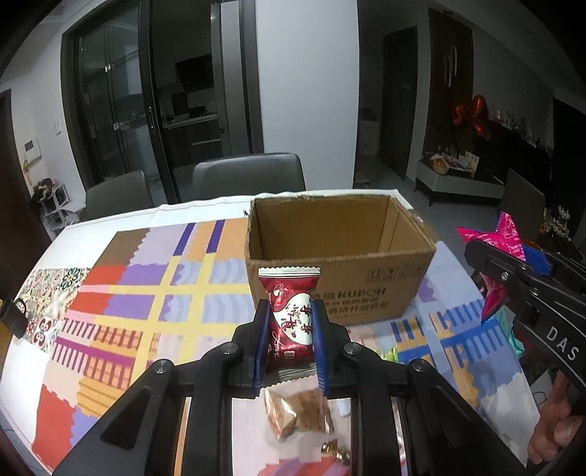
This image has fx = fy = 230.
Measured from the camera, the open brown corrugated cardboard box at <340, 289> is 25.9 centimetres away.
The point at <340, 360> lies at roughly 7.5 centimetres from the camera.
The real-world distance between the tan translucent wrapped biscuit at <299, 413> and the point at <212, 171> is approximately 69.9 centimetres.
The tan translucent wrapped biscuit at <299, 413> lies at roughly 20.2 centimetres from the camera.
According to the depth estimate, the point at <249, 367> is 7.1 centimetres from the camera.
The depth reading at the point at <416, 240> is 28.0 centimetres.
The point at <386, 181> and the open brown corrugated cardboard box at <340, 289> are 263.6 centimetres apart.
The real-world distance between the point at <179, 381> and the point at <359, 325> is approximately 31.5 centimetres.
